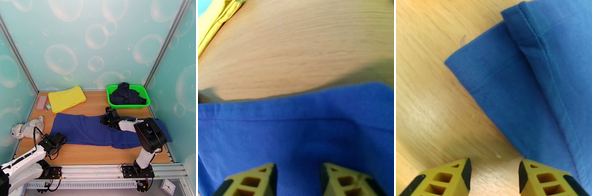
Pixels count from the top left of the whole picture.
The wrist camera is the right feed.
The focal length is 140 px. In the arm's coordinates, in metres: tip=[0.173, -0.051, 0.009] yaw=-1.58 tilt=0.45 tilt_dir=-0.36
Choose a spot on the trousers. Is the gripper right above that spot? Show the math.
Trousers: at (568, 80)
Spot straight below the gripper: (498, 162)
Gap right in the picture ≈ 0.058 m
Gap up in the picture ≈ 0.064 m
Picture right, in the arm's axes = (cos(yaw), sin(yaw)) = (cos(-1.58), sin(-1.58)) = (-0.009, -1.000)
Picture up, in the arm's axes = (-sin(yaw), cos(yaw)) = (1.000, -0.009)
Move = gap right × picture right + gap up × picture up = 0.058 × (-0.009, -1.000) + 0.064 × (1.000, -0.009) = (0.063, -0.059) m
Target = tip + move = (0.173, -0.051) + (0.063, -0.059) = (0.236, -0.110) m
Length of the move = √(0.063² + (-0.059)²) = 0.086 m
Lined up (within 0.02 m)? 0.086 ≥ 0.02, so no
